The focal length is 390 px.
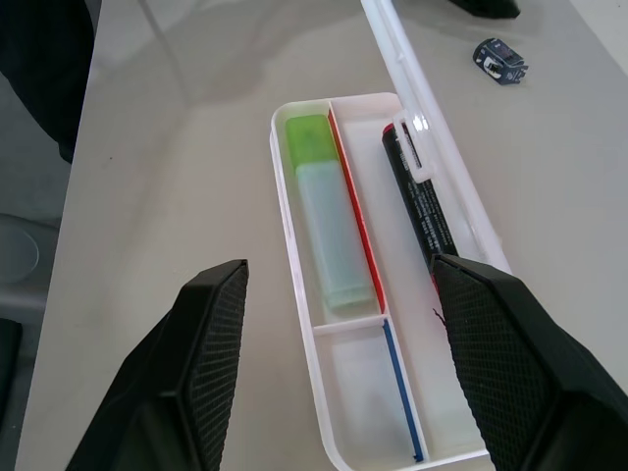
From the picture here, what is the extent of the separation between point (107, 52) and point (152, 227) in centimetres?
16.6

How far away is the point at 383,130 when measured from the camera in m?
0.265

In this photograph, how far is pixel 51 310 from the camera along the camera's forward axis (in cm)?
20.2

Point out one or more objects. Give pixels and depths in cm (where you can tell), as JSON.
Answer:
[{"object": "pencil case", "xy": [378, 294], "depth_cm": 20.8}, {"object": "lid", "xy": [411, 108]}]

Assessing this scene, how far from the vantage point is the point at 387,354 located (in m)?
0.200

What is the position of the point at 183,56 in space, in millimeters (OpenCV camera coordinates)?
(-99, -139, 300)

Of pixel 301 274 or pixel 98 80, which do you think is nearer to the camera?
pixel 301 274

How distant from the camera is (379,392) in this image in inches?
7.54

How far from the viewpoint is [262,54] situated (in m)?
0.303

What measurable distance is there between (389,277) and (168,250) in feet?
0.419

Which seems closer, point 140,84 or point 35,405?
point 35,405

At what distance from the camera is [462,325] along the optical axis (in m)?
0.086

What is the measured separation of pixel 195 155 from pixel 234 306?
0.191 meters

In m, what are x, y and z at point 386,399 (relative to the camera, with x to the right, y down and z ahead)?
(0.038, 0.081, 0.190)

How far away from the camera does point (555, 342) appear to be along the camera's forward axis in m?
0.063

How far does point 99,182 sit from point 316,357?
173mm

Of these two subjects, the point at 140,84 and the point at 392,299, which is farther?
the point at 140,84

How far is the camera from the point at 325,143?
0.238 m
